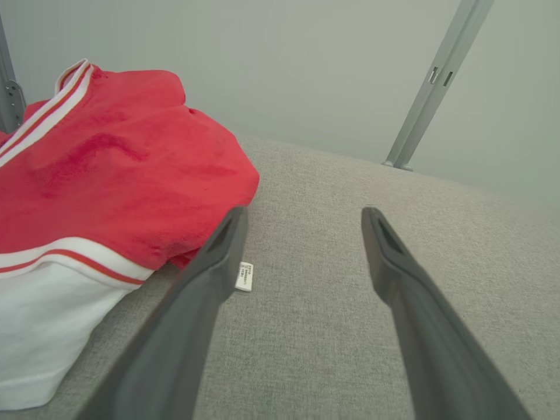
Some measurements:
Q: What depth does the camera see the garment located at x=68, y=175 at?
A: Maybe 201 millimetres.
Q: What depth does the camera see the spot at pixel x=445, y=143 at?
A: Maybe 758 millimetres.
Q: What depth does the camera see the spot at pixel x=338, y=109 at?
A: Maybe 705 millimetres.
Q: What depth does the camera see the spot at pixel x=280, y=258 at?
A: Maybe 245 millimetres.
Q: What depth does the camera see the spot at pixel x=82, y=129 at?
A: Maybe 221 millimetres.
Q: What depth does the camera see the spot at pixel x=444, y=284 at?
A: Maybe 258 millimetres.
